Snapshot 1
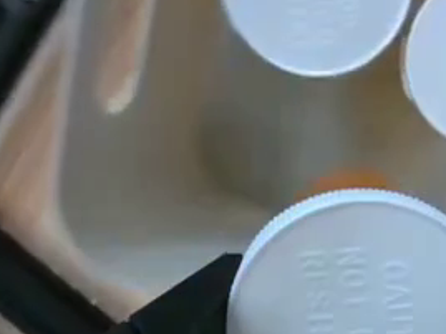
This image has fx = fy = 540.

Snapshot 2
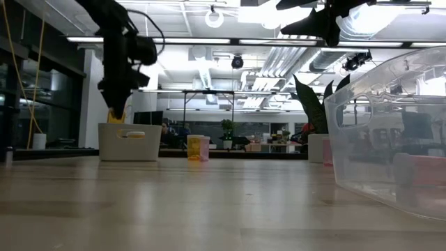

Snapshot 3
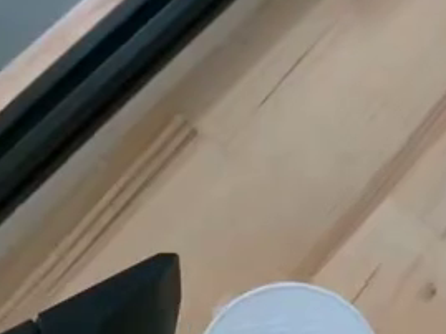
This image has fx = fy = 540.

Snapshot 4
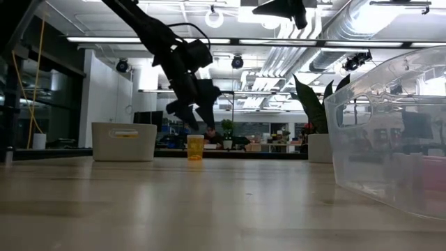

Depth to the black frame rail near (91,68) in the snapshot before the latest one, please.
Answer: About 20.5 cm.
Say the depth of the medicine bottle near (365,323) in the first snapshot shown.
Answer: Maybe 8.8 cm.
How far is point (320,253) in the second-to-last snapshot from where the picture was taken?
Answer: The camera is 18.7 cm from point (320,253) in the second-to-last snapshot.
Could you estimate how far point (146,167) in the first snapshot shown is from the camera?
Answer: I'd say 22.0 cm.
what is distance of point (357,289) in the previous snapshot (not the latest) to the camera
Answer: Its depth is about 18.2 cm.
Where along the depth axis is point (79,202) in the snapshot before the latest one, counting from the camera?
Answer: About 20.3 cm.
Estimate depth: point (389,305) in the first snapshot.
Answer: I'd say 8.7 cm.
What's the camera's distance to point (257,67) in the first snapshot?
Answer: Point (257,67) in the first snapshot sits about 20.8 cm away.
